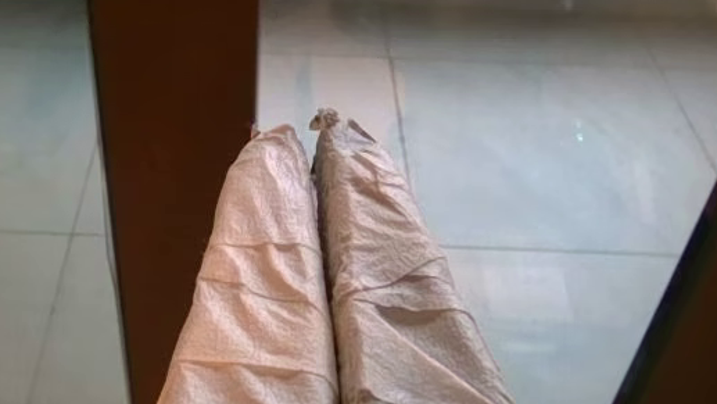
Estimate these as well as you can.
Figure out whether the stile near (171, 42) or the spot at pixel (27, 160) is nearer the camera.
the stile near (171, 42)

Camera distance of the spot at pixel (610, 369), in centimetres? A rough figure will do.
approx. 78 cm

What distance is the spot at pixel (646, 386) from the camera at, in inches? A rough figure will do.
approx. 31 in

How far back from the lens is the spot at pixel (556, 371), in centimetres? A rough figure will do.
approx. 78 cm

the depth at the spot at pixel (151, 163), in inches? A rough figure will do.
approx. 19 in

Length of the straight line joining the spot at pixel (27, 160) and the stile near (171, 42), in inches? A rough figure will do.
approx. 5 in

